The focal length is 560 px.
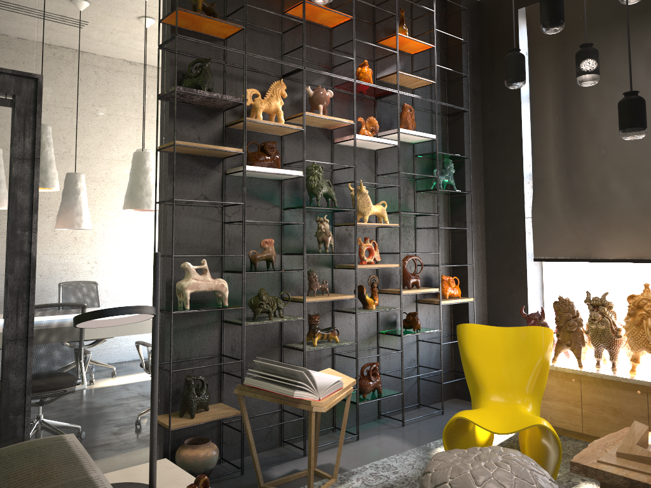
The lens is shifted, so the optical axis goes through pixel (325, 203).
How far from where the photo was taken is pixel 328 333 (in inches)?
164

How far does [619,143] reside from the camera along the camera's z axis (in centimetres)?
459

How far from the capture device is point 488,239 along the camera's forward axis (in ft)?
18.1

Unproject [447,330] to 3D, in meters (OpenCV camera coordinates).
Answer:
(1.16, 1.21, 5.35)

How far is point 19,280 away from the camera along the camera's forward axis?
3108 mm

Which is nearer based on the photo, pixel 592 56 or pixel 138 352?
pixel 592 56

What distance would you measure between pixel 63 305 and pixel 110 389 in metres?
0.59

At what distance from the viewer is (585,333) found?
4172 mm

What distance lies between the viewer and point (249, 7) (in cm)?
414

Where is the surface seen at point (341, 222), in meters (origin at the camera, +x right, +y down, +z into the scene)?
(0.13, 0.16, 4.58)

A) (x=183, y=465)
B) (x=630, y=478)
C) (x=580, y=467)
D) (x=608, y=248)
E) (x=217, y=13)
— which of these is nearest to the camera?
(x=630, y=478)

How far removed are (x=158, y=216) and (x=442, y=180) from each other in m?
2.64

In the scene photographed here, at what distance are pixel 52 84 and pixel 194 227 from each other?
1.21 meters

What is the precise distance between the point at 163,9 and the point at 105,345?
221 cm

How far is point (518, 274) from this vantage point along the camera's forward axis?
17.2 feet

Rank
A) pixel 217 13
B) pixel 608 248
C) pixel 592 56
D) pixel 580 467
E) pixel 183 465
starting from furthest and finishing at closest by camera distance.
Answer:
1. pixel 608 248
2. pixel 217 13
3. pixel 183 465
4. pixel 592 56
5. pixel 580 467

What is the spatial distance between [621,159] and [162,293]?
3.71 m

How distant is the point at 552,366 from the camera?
4.27 m

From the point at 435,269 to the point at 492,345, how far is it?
1440mm

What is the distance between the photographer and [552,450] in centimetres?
334

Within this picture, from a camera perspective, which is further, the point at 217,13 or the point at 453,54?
the point at 453,54

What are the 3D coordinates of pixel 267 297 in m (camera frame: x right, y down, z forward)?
(-0.39, 0.63, 3.79)

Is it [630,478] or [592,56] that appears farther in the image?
[592,56]
